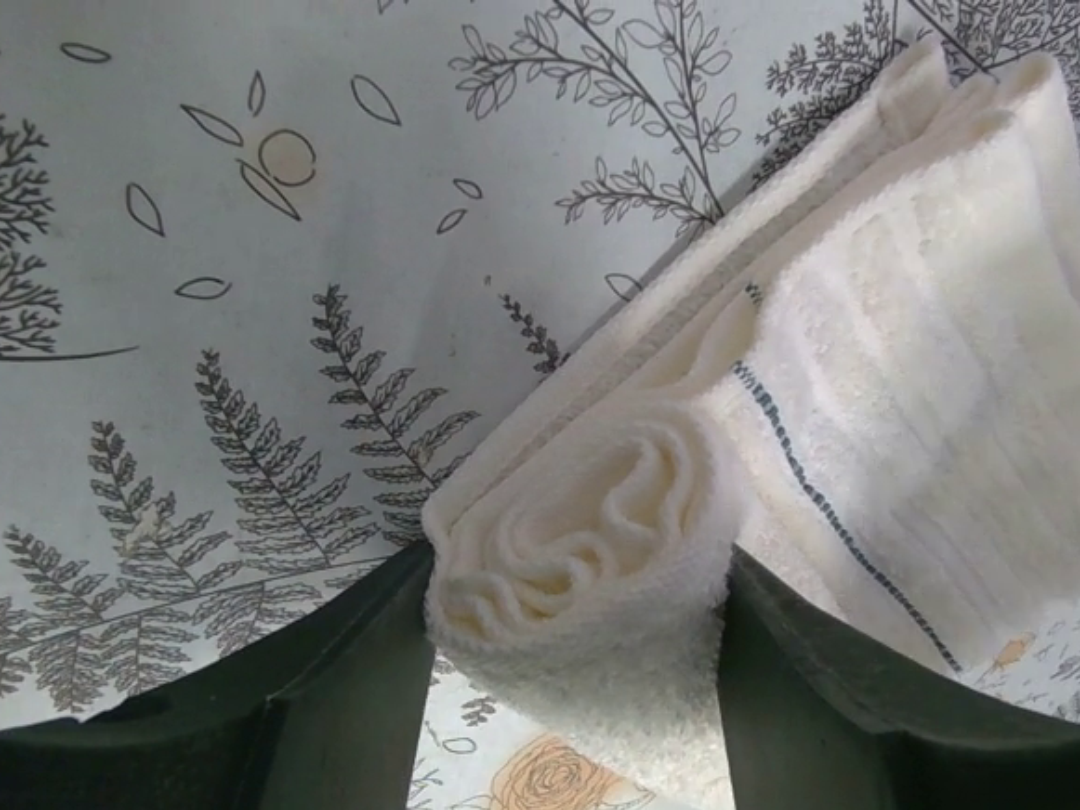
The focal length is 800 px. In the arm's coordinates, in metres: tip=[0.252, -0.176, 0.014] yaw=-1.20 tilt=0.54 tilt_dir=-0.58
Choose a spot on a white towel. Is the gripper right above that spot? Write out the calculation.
White towel: pixel (841, 407)
Going straight down, the gripper lands at: (571, 558)
Gap right in the image ≈ 0.061 m
Gap up in the image ≈ 0.017 m
Image right, in the arm's axes = (cos(yaw), sin(yaw)) = (cos(-1.20), sin(-1.20)) = (0.362, -0.932)
Image up, in the arm's axes = (-sin(yaw), cos(yaw)) = (0.932, 0.362)
Move = gap right × image right + gap up × image up = 0.061 × (0.362, -0.932) + 0.017 × (0.932, 0.362) = (0.038, -0.051) m
Target = tip + move = (0.252, -0.176) + (0.038, -0.051) = (0.290, -0.227) m
Length of the move = √(0.038² + (-0.051)²) = 0.064 m
Lined up (within 0.02 m)? 0.064 ≥ 0.02, so no
